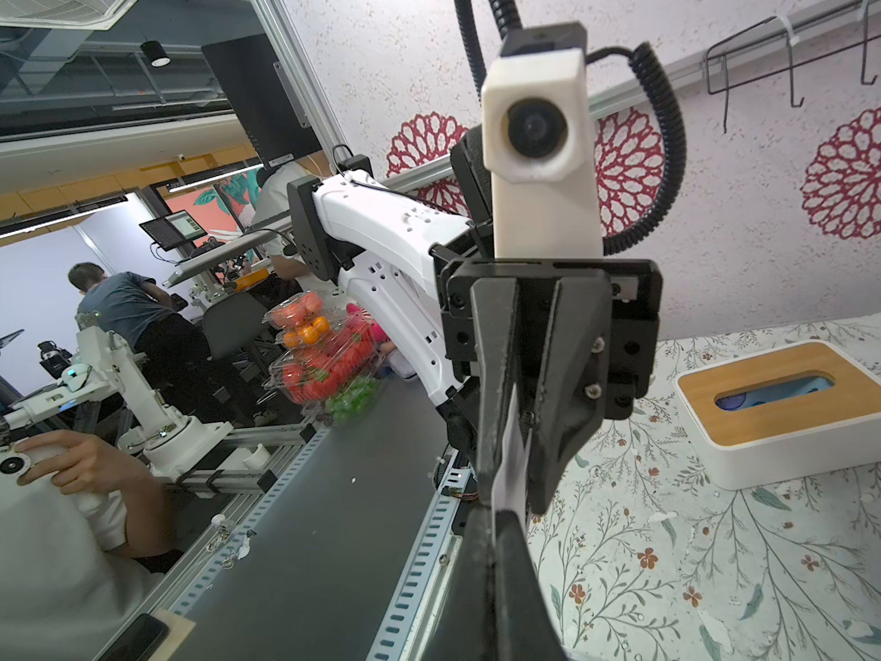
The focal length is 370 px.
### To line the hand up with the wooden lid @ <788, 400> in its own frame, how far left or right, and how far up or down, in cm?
31.2 to the right, 15.6 down

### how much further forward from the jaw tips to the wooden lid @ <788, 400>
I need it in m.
0.259

